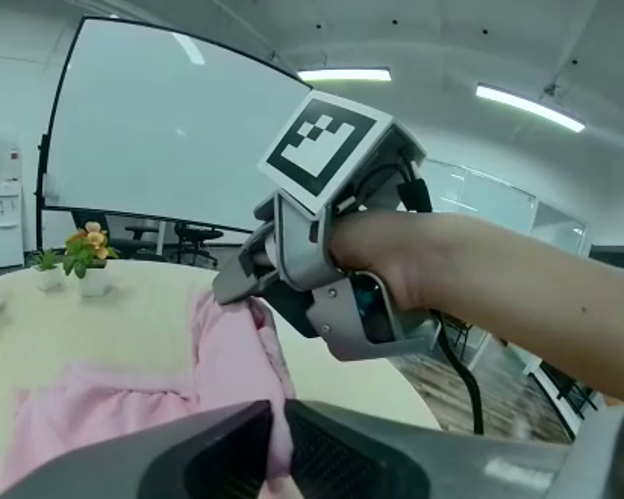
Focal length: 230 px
The camera sees the spot at pixel 224,314 at a depth of 178 millimetres.
In this image, the depth of the spot at pixel 211,194 is roughly 1070 millimetres.
The range from the camera to the spot at pixel 455,307 is 120 millimetres.
Of the spot at pixel 361,299 and the spot at pixel 450,401, the one sitting further away is the spot at pixel 450,401.
